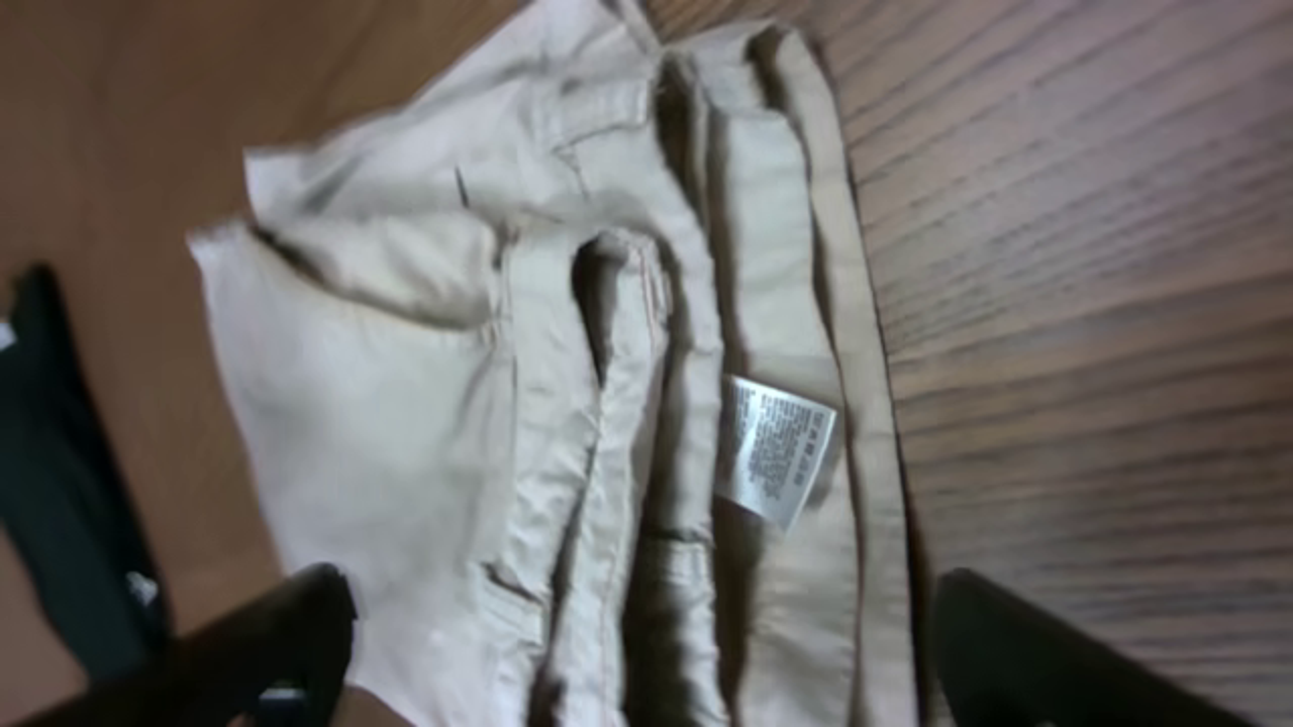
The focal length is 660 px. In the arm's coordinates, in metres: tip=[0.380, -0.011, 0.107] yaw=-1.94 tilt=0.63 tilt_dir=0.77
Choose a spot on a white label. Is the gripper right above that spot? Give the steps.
White label: at (778, 423)
Spot straight below the gripper: (866, 421)
Error right in the picture ≈ -0.023 m
Error up in the picture ≈ -0.001 m
Picture right, in the arm's axes = (cos(yaw), sin(yaw)) = (cos(-1.94), sin(-1.94)) = (-0.361, -0.933)
Picture up, in the arm's axes = (-sin(yaw), cos(yaw)) = (0.933, -0.361)
Move = error right × picture right + error up × picture up = -0.023 × (-0.361, -0.933) + (-0.001) × (0.933, -0.361) = (0.007, 0.022) m
New position = tip + move = (0.380, -0.011) + (0.007, 0.022) = (0.387, 0.011) m
Length of the move = √(0.007² + 0.022²) = 0.023 m
Lined up (within 0.02 m)? 0.023 ≥ 0.02, so no
